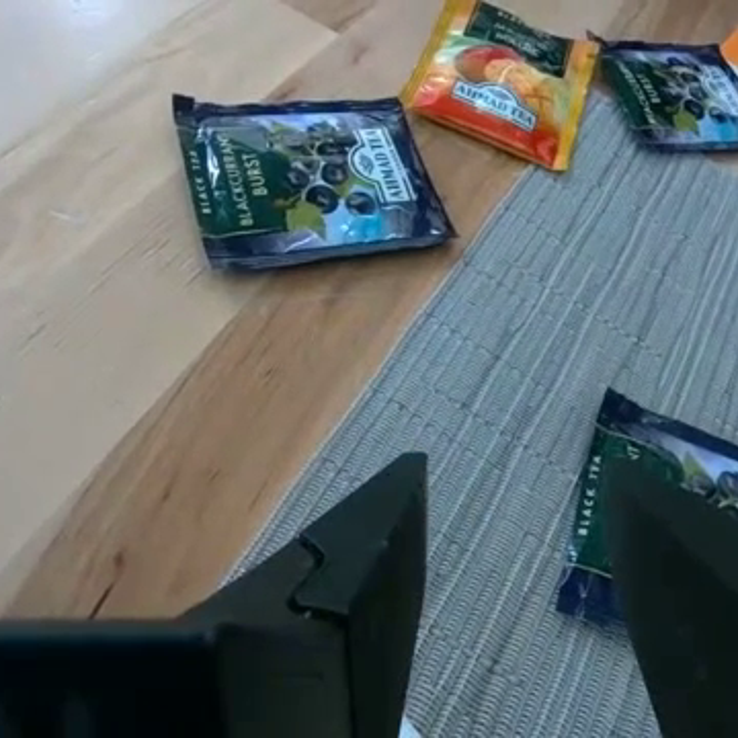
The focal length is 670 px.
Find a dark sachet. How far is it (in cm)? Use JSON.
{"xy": [310, 185], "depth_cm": 20.2}
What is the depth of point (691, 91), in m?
0.283
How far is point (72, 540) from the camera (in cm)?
14.4
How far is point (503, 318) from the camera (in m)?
0.204
